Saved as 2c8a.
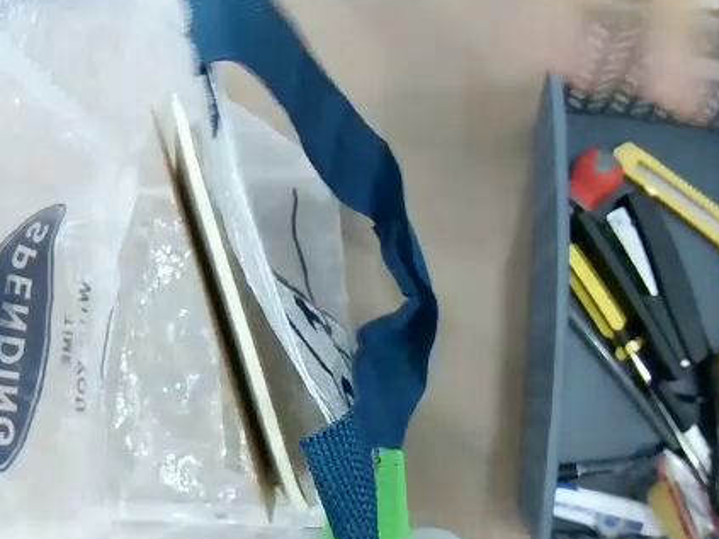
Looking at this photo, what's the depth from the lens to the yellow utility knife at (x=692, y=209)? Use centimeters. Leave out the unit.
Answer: 37.3
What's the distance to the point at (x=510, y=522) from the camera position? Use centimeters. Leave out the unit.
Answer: 36.5
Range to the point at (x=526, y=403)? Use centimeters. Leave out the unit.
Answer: 37.1
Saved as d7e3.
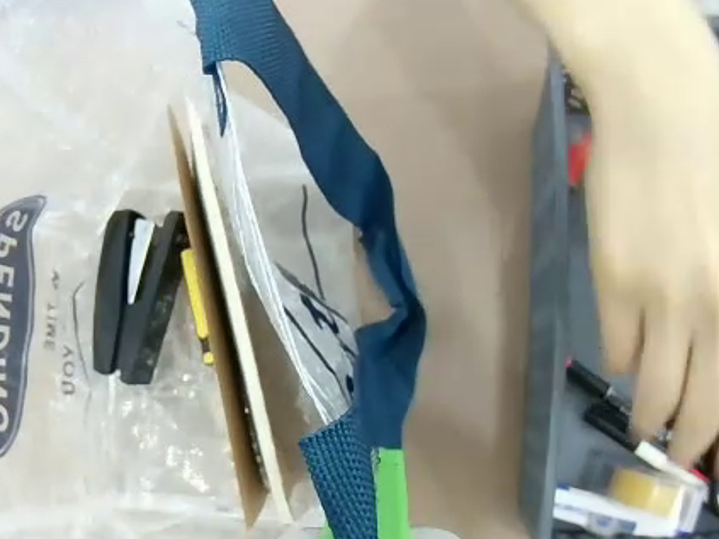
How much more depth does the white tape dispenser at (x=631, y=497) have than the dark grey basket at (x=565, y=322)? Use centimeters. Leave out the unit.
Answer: 7.2
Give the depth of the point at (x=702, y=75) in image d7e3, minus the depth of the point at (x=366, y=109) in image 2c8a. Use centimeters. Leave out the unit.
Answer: -24.3
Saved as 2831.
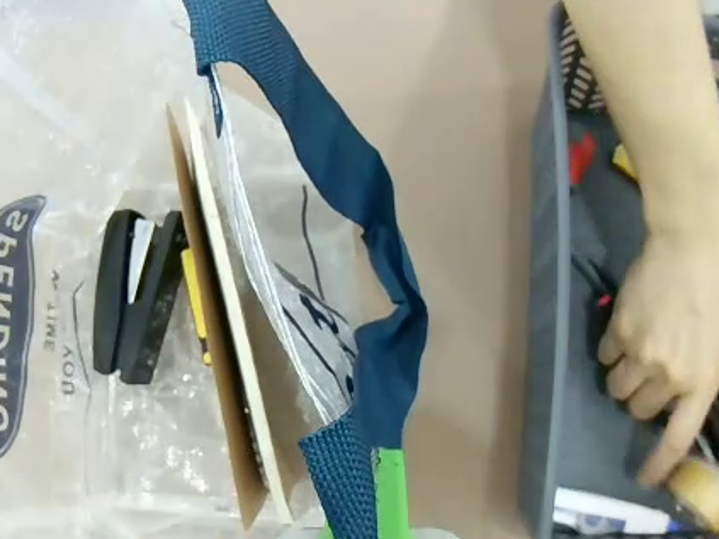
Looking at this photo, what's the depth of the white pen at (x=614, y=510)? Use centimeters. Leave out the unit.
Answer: 34.5
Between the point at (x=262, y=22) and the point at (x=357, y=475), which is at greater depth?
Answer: point at (x=262, y=22)
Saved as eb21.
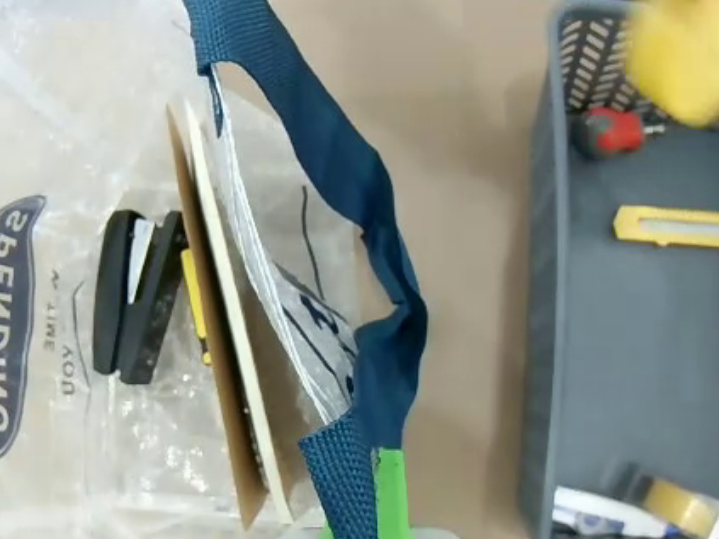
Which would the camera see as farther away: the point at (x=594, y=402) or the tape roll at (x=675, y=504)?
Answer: point at (x=594, y=402)
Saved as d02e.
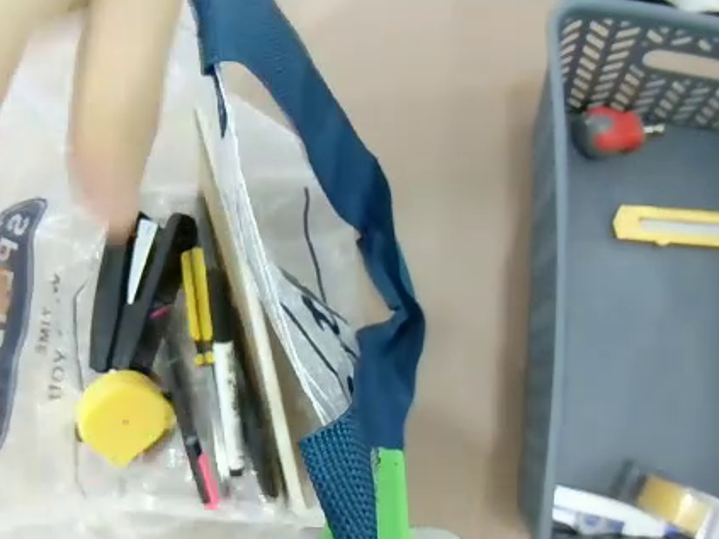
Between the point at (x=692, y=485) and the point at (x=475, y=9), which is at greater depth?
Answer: point at (x=475, y=9)
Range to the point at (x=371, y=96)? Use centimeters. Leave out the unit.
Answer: 43.6
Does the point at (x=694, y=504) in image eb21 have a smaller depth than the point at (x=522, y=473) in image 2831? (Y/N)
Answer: Y.
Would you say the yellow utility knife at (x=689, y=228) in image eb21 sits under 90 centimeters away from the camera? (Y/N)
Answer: Y.
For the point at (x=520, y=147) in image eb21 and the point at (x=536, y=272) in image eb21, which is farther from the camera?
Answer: point at (x=520, y=147) in image eb21
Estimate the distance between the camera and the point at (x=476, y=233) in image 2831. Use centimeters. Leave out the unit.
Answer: 40.8
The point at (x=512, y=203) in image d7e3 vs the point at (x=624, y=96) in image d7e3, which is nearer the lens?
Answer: point at (x=624, y=96) in image d7e3
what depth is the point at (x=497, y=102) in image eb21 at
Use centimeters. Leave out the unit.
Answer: 42.8
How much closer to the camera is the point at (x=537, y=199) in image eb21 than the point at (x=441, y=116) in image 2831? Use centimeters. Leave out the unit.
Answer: 6.6
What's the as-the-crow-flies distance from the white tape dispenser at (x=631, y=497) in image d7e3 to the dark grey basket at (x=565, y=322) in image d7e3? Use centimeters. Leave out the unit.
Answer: 15.8
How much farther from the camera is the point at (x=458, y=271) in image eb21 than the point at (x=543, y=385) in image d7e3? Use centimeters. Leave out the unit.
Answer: 9.3
